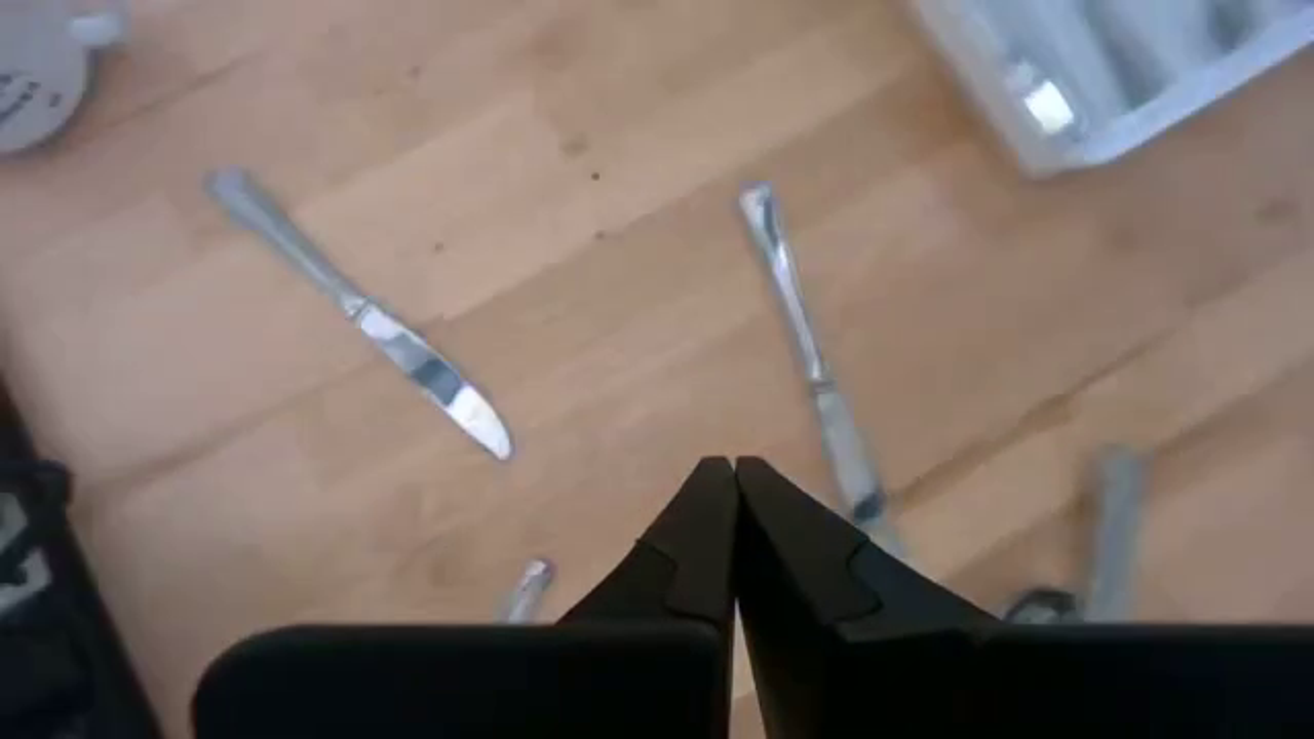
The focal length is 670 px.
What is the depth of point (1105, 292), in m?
0.344
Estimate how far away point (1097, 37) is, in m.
0.356
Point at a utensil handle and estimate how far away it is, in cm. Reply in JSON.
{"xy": [235, 187], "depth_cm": 34.9}
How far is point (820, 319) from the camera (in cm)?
34.2
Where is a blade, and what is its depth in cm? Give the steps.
Position in the image: (399, 341)
Endpoints: (364, 306), (512, 451)
Apparent span = sqrt((512 - 364)^2 + (451 - 306)^2) = 207 px
True span: about 10.8 cm
Depth = focal length * true span / apparent span = 670 * 10.8 / 207 = 35.0 cm
